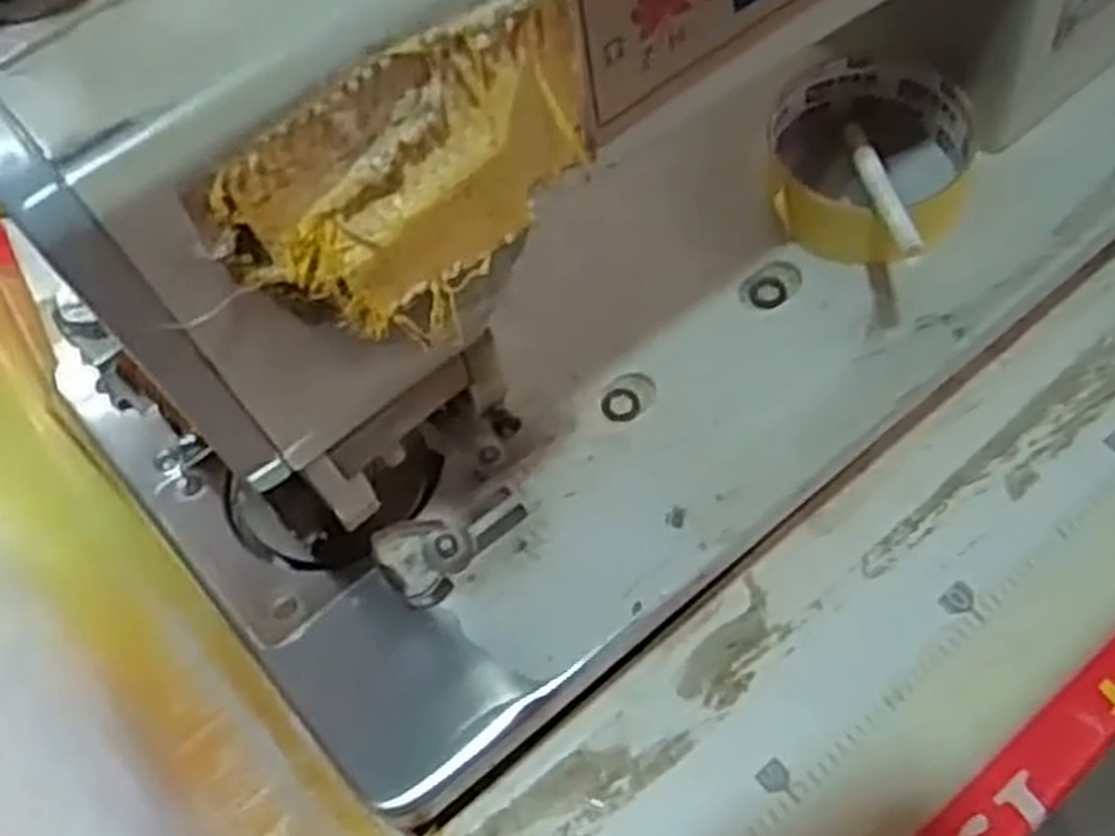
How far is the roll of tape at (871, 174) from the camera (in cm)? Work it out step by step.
Opposite edges: (769, 151), (974, 151)
True size ~ 8.0 cm
Apparent size = 974 - 769 = 205 px
Focal length ~ 1060 px
Depth = focal length * true size / apparent size = 1060 * 8.0 / 205 = 41.4 cm
